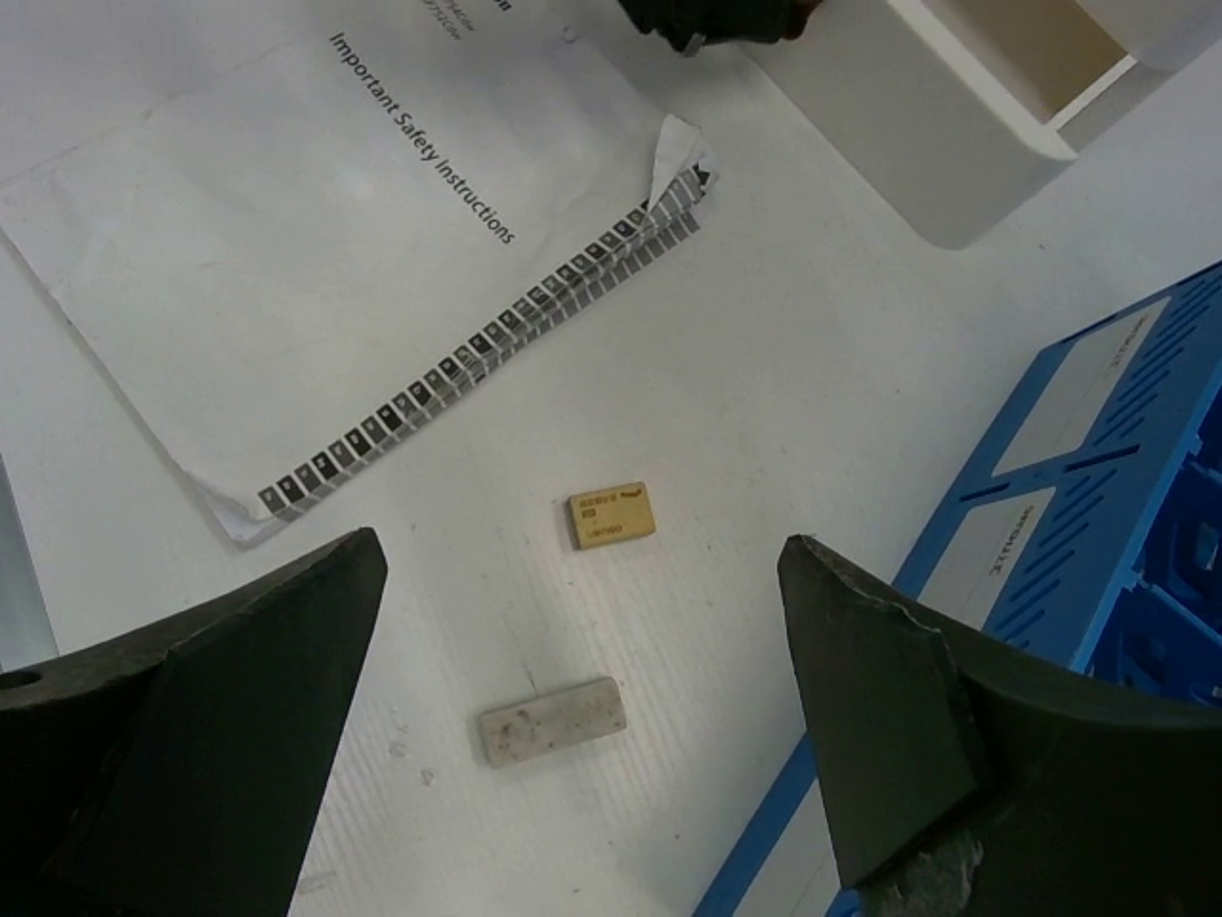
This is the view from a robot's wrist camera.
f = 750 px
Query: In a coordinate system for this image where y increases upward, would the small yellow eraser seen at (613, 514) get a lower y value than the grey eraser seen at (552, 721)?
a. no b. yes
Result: a
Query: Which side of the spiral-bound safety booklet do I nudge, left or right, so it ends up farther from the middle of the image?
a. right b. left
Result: a
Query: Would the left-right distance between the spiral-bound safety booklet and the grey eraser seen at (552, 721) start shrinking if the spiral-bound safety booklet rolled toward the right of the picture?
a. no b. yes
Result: b
